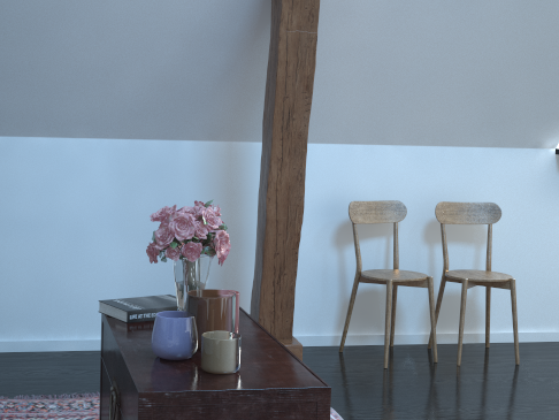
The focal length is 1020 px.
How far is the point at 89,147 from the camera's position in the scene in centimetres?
447

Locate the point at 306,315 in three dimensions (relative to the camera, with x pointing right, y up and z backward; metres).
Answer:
(0.12, -0.49, -4.81)

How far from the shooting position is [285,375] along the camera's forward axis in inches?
92.1

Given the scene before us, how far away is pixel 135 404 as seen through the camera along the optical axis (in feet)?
7.28

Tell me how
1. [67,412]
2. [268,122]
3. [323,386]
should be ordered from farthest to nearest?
[268,122]
[67,412]
[323,386]

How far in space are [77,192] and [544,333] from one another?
2.39m

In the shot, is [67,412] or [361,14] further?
[361,14]

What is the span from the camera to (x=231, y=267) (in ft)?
15.4

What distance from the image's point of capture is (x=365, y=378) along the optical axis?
4.28 meters

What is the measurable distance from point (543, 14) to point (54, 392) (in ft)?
8.43

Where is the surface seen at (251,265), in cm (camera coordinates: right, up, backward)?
(-13, -25, -472)

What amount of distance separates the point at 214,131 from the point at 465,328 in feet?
5.16

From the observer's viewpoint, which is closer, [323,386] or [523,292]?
[323,386]

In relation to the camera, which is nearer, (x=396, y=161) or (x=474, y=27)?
(x=474, y=27)

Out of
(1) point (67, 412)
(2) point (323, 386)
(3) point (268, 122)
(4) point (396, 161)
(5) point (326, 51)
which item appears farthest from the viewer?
(4) point (396, 161)

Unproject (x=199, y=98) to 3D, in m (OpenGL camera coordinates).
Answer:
(-0.35, 0.49, -4.42)

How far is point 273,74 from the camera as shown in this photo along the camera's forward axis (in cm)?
400

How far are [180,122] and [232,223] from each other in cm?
54

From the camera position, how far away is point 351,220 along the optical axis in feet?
15.2

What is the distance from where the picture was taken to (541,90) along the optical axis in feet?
15.6

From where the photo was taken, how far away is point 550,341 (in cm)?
514

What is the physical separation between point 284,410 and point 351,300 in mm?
2465

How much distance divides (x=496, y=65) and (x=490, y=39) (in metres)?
0.16
